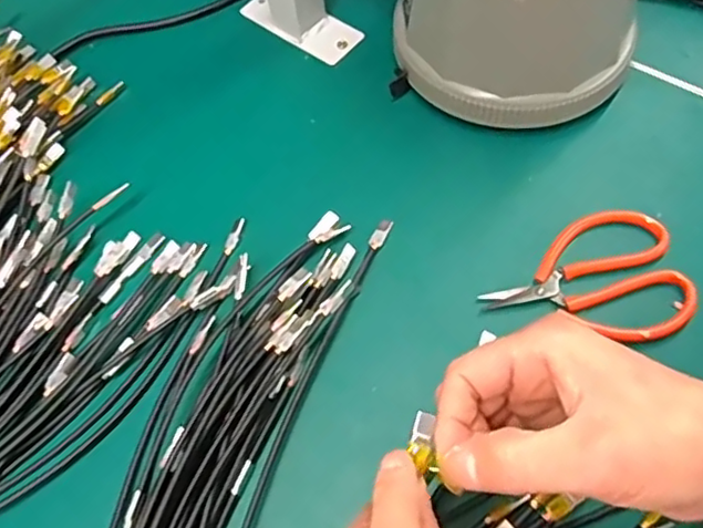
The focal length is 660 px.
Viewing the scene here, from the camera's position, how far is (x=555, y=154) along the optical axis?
0.420m

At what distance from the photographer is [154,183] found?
1.429ft

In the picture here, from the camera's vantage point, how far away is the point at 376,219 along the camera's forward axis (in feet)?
1.338

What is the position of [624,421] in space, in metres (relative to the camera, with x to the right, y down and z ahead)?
(0.090, 0.051, 0.224)

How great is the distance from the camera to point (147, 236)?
0.418m

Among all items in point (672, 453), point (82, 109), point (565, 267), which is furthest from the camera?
point (82, 109)

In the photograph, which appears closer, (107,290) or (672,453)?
(672,453)

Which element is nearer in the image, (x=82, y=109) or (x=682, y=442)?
(x=682, y=442)

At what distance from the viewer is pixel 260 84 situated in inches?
18.57

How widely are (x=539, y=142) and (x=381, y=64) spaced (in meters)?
0.127

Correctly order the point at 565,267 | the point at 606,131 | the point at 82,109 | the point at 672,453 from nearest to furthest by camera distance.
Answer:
1. the point at 672,453
2. the point at 565,267
3. the point at 606,131
4. the point at 82,109

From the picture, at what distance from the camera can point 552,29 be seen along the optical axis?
0.360m

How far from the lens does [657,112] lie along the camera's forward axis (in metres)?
0.422

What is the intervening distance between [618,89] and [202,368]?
0.321 meters

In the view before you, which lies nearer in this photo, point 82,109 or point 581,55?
point 581,55

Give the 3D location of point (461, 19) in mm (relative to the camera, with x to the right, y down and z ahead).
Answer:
(66, -146, 379)

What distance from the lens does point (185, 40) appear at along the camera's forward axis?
50.1 centimetres

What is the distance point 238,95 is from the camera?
1.538ft

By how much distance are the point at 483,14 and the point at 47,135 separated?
299 mm

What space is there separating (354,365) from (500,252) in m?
0.110

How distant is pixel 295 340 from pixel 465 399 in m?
0.131

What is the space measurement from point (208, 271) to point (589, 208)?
9.31 inches

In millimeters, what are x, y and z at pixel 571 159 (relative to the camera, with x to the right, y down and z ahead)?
(142, -68, 417)
